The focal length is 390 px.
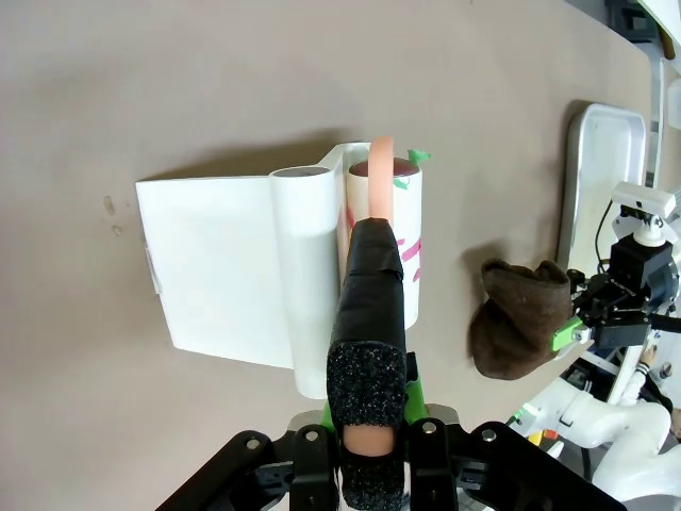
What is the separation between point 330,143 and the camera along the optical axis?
0.776 ft

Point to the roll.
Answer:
(400,229)

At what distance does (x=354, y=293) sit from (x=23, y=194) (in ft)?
0.587

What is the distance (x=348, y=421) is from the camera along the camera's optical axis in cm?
9.4

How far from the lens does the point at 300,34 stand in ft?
0.662

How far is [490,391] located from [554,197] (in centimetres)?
25.9

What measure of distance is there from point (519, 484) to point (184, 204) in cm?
17.7

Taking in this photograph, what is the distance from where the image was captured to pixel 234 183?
165 mm

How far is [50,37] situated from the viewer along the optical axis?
0.427 ft

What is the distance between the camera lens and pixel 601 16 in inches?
78.52

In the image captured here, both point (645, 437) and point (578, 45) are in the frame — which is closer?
point (578, 45)

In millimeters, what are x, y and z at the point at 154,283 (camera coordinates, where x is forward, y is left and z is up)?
(204, 106, -13)

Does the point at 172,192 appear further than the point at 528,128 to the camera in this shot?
No

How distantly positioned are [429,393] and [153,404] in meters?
0.274

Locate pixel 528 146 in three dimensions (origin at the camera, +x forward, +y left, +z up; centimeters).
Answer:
(34.8, -19.0, 11.7)

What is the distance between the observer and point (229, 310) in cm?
19.3

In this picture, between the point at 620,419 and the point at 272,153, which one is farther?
the point at 620,419

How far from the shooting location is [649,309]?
1.014ft
